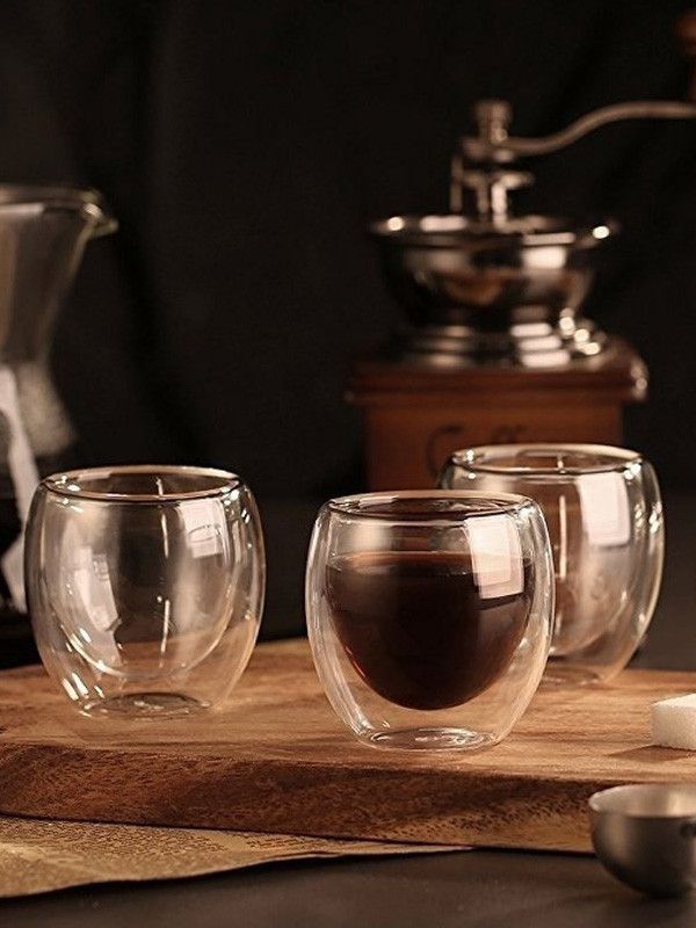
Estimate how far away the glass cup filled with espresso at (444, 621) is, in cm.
97.4
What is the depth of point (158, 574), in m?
1.017
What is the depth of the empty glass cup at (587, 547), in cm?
106.5
